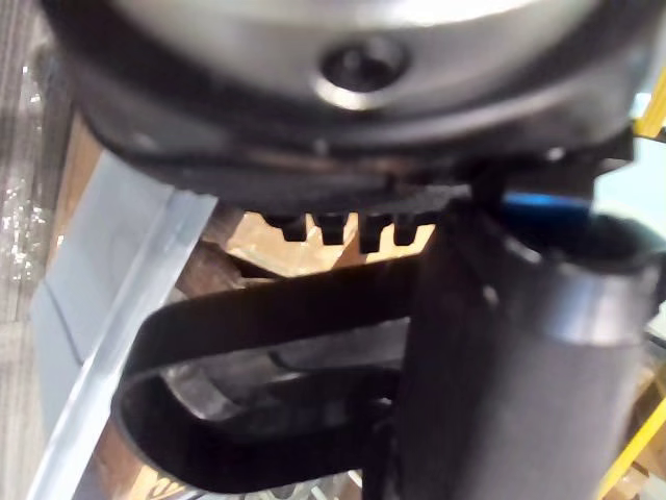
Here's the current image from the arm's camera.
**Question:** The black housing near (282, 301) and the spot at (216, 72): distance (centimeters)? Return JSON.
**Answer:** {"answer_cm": 6}

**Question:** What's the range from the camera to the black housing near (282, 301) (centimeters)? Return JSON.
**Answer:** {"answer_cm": 10}

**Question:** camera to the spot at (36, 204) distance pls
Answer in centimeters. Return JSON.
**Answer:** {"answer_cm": 61}

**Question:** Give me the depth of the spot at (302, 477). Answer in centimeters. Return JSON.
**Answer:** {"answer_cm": 17}

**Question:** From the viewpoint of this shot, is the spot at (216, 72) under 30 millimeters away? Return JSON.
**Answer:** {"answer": false}

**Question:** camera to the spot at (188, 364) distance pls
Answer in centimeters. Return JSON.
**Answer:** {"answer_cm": 9}

